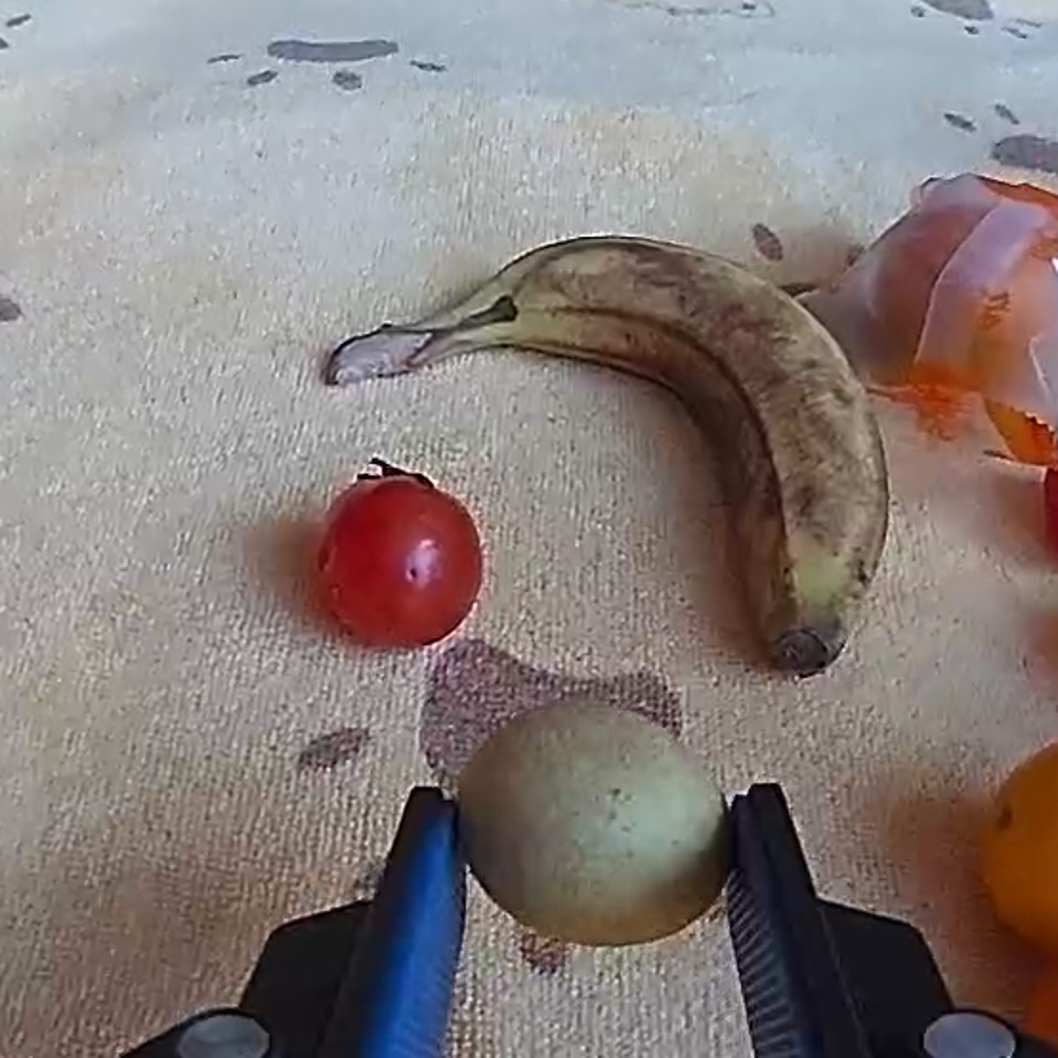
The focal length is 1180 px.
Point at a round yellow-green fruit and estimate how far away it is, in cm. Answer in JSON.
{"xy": [589, 825], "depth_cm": 11.2}
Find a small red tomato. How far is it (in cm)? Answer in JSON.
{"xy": [398, 549], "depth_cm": 18.6}
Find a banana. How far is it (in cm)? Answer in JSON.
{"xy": [791, 428], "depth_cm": 21.7}
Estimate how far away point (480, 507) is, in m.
0.224
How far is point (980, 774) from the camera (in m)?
0.196
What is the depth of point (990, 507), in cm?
24.6
